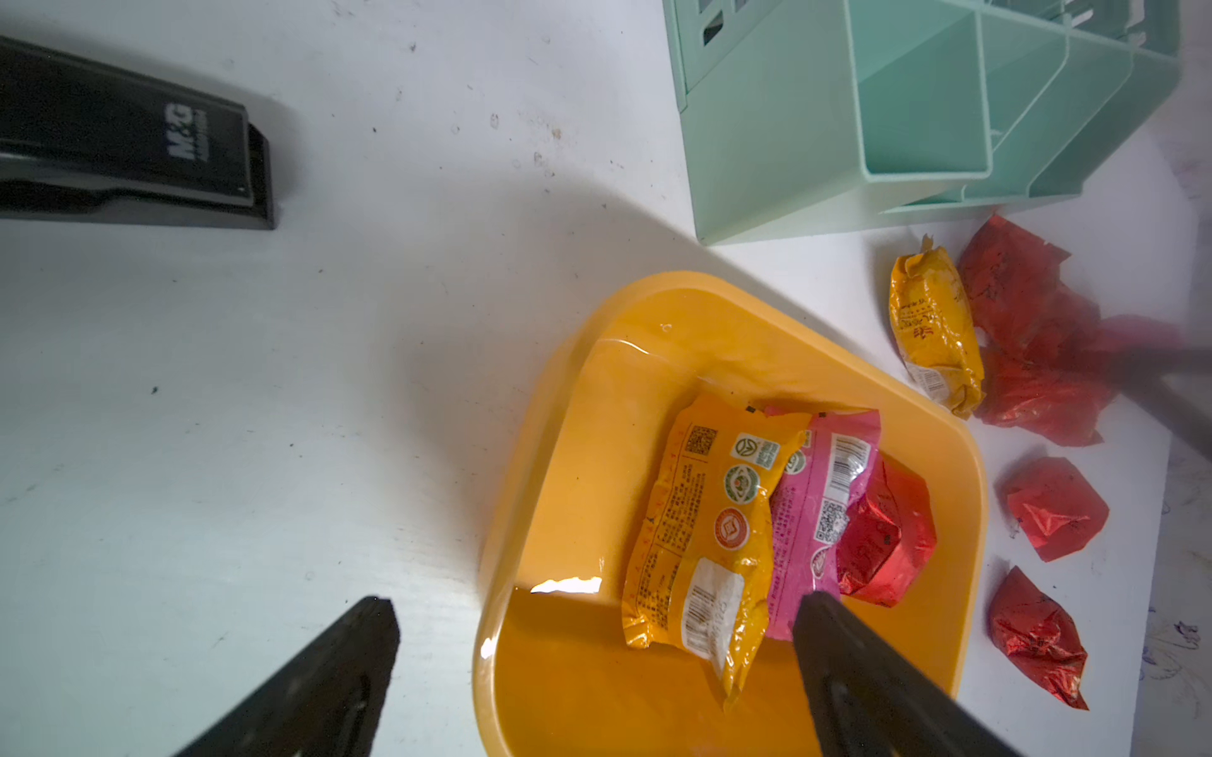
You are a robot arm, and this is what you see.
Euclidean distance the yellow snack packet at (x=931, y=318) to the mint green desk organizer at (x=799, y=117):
17.9 cm
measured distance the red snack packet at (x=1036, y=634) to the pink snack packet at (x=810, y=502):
29.1 cm
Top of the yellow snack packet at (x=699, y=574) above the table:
5.7 cm
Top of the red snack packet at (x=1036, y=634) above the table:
4.3 cm
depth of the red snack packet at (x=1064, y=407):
30.4 cm
